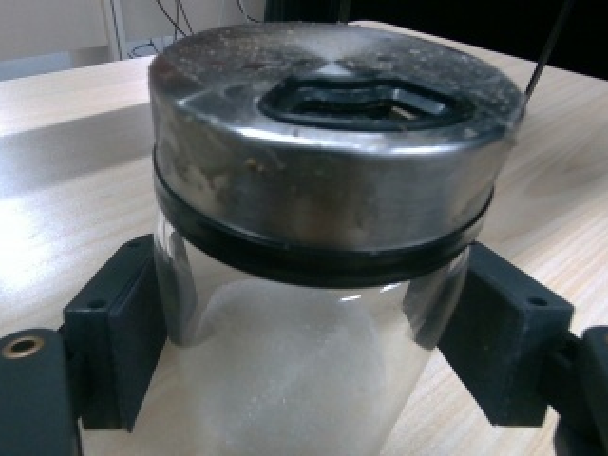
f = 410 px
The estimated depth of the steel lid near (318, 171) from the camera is 5 centimetres.
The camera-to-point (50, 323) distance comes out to 19 centimetres.
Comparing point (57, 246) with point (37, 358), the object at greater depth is point (57, 246).
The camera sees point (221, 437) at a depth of 8 centimetres.
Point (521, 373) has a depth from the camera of 8 centimetres.
